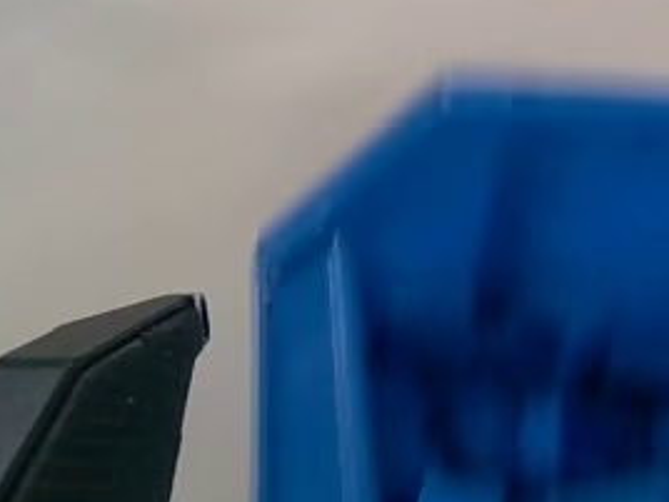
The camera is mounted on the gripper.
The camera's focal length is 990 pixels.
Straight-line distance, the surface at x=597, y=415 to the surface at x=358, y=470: 8.9 centimetres.
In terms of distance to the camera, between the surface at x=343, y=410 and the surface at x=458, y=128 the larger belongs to the surface at x=458, y=128.
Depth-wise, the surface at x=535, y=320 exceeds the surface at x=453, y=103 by 3.4 centimetres.
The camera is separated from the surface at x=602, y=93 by 21.7 centimetres.
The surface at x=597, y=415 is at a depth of 23.8 centimetres.
